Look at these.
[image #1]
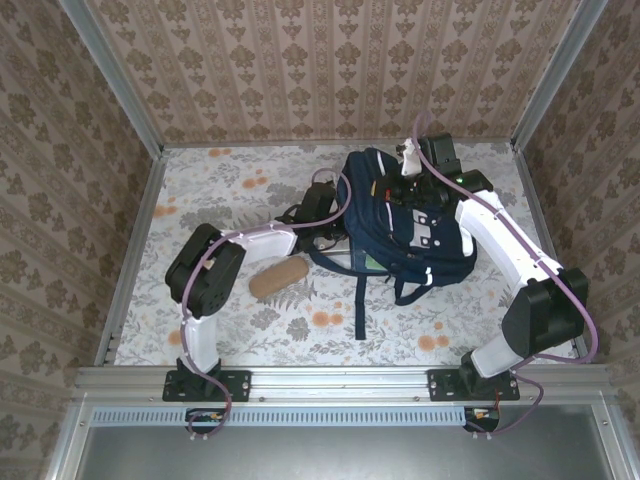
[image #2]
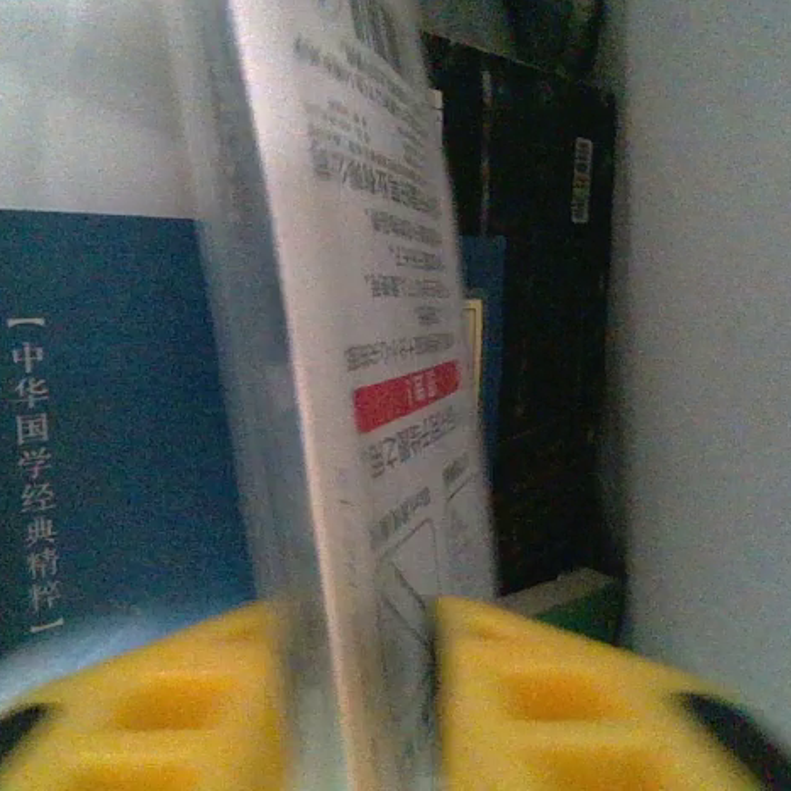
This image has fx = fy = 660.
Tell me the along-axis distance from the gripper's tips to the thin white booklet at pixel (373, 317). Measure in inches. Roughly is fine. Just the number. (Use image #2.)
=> 1
